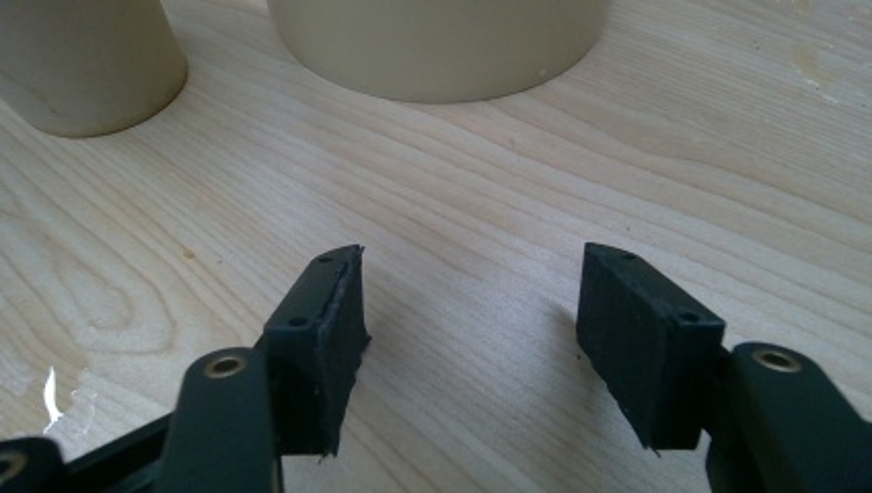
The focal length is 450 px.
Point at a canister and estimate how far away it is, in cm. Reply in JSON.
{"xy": [443, 46], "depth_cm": 13.3}
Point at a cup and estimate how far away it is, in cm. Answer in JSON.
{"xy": [83, 62], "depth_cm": 12.4}
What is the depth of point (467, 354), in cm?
10.5
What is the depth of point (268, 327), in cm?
6.3
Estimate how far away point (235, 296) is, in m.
0.113
